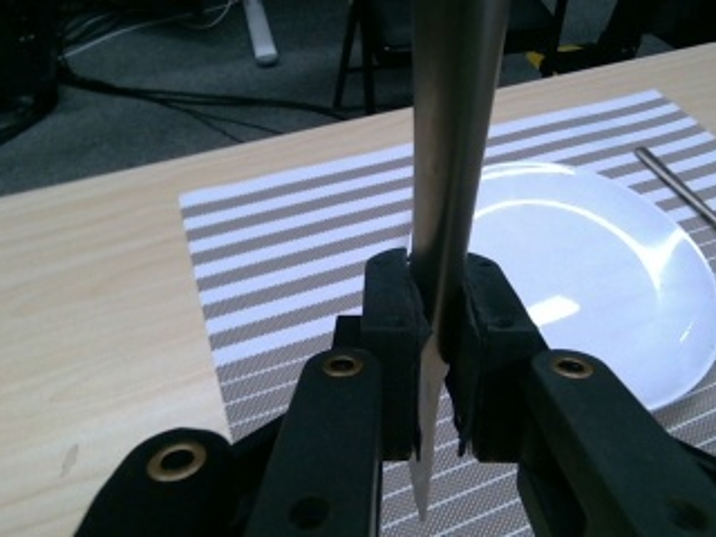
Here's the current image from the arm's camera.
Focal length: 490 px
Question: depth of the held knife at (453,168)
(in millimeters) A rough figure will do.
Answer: 69mm

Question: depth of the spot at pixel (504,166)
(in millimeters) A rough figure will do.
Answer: 365mm

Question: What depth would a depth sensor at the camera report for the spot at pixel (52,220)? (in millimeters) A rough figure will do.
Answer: 362mm

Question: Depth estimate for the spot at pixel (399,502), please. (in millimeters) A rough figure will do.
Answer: 243mm

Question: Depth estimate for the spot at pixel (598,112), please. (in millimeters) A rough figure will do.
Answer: 437mm

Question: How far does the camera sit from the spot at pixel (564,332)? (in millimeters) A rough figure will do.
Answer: 294mm

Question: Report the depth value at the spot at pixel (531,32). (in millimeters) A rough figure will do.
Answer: 966mm

